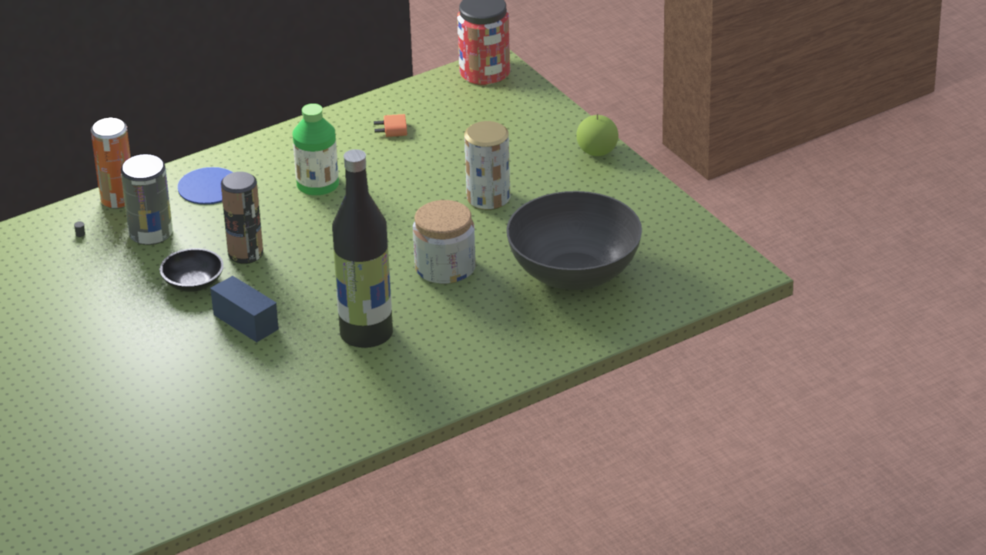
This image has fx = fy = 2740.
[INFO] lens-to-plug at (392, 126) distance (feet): 14.1
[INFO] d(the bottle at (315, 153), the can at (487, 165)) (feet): 0.9
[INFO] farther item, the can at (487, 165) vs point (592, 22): point (592, 22)
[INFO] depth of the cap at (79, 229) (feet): 13.4
